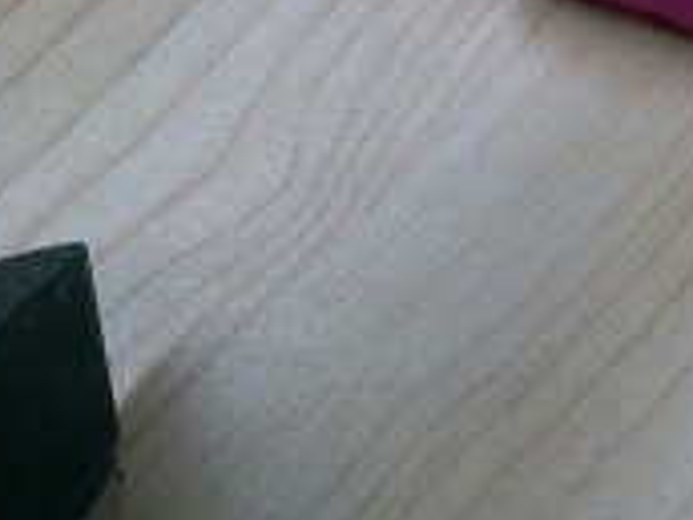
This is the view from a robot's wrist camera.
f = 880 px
Prompt: Tell me the distance from the viewpoint to the surface at x=288, y=388.
Response: 99 mm

Prompt: Report the point-to-point distance between the surface at x=255, y=131 and the surface at x=630, y=167.
Response: 47 mm

Prompt: So how far is the surface at x=288, y=388 from the surface at x=90, y=131?
Response: 43 mm

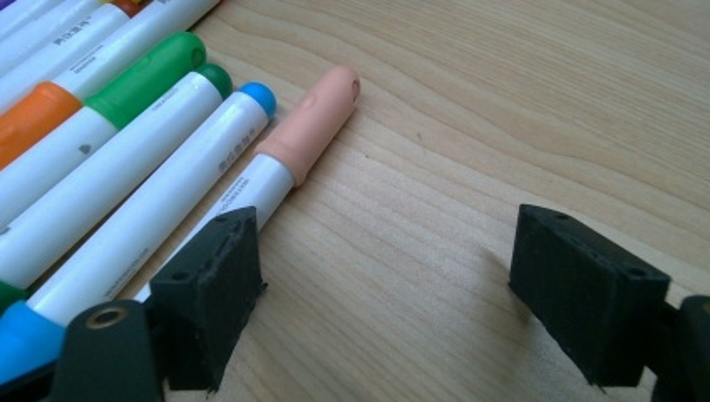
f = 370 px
Prompt: Tell me the distance from the viewpoint to the surface at x=41, y=27.
Response: 145 mm

Prompt: Report the point-to-point distance between the surface at x=380, y=181 and the surface at x=206, y=230.
Response: 62 mm

Prompt: So how far is the surface at x=41, y=27 from the surface at x=97, y=248?
Response: 108 mm

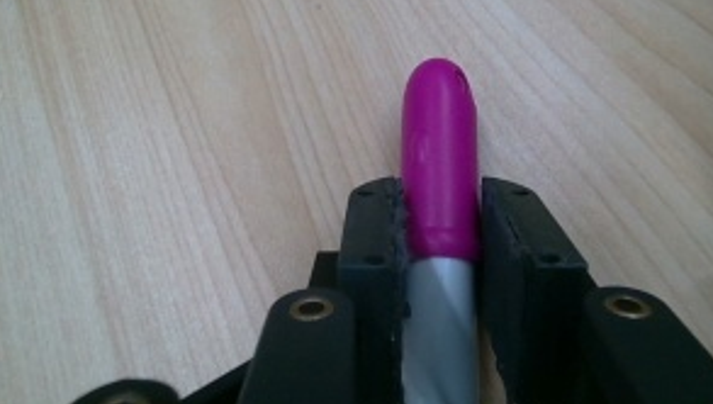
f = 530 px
Prompt: Tell me the distance from the viewpoint to the surface at x=232, y=307.
Response: 111 mm

Prompt: Report the point-to-point distance between the surface at x=232, y=307 and the surface at x=534, y=378.
Response: 63 mm

Prompt: So how far is the surface at x=1, y=320 from the surface at x=3, y=256?
Response: 14 mm

